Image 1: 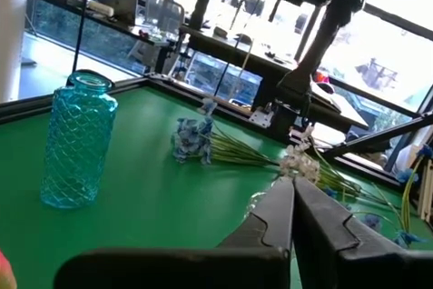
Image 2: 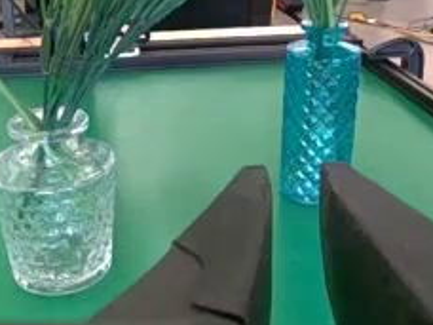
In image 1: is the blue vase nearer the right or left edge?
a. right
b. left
b
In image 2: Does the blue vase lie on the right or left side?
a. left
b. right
b
